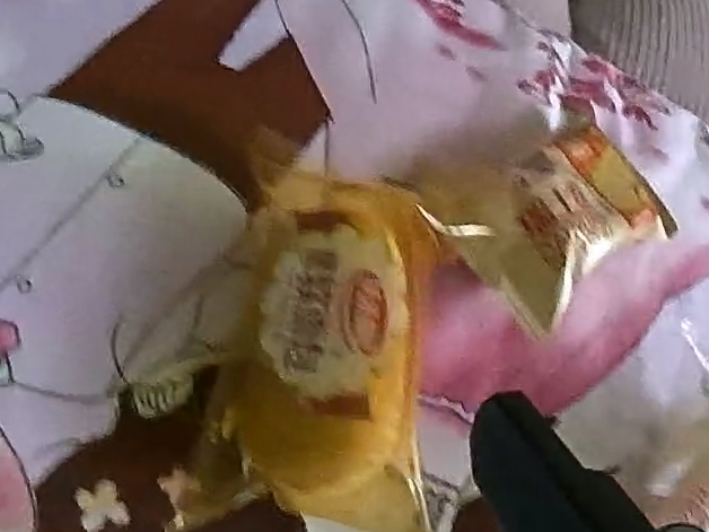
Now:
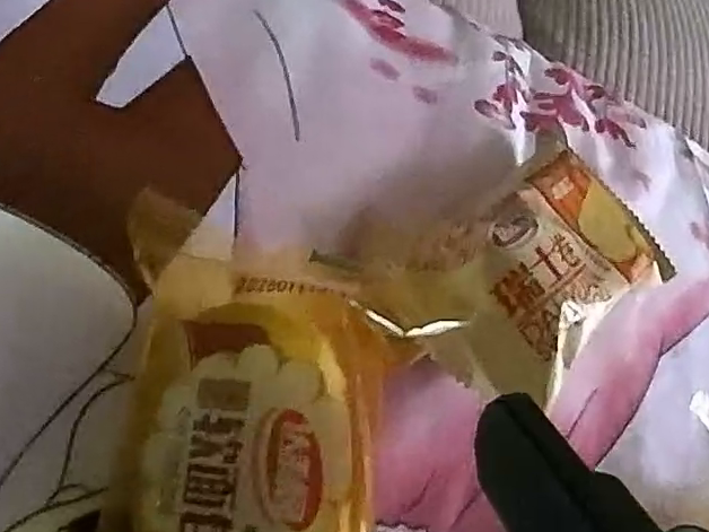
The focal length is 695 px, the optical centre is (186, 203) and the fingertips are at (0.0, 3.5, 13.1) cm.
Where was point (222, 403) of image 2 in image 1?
[318, 265]
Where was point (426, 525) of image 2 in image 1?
[461, 401]
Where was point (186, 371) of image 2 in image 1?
[294, 241]
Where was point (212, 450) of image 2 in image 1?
[310, 297]
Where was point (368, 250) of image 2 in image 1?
[424, 182]
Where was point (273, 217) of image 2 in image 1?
[353, 158]
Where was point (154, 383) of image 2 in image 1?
[269, 254]
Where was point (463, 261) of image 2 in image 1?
[495, 194]
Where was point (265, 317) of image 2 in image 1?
[353, 208]
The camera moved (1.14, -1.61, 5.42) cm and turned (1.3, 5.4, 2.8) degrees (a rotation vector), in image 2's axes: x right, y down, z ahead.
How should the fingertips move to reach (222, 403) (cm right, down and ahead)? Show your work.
Match in image 1: (318, 265)
Lens distortion: small
Corrected for the turn = (318, 265) rotated by (-1.3, -5.4, -2.8) degrees = (255, 275)
Shift in y = 275 − 403 = -128 px
Pixels from centre = 275 − 203 = 72 px
Depth = (focal length × move down − pixels from centre × move ahead) / shift = (695 × (-1.61) − 72 × 5.42) / (-128) = (-1118.95 − 390.24) / (-128) = -1509.19 / (-128) = 11.8 cm
Right of the camera = (x − centre x) × depth / focal length = (222 − 186) × 11.8 / 695 = 0.6 cm
Down from the camera = (y − centre y) × depth / focal length = (403 − 203) × 11.8 / 695 = 3.4 cm
From the fingertips = (right, down, depth) − fingertips = (0.6, 3.4, 11.8) − (0.0, 3.5, 13.1) = (0.6, -0.1, -1.3) cm
Is that point where the fingertips would close? yes
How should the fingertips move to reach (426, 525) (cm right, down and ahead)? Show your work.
Match in image 1: (461, 401)
Lens distortion: too large to triangulate
Depth ≈ 14.8 cm
Right of the camera ≈ 5.8 cm
Down from the camera ≈ 7.8 cm
From the fingertips = (right, down, depth) − fingertips = (5.8, 7.8, 14.8) − (0.0, 3.5, 13.1) = (5.8, 4.3, 1.7) cm
Is that point where the fingertips would close? no
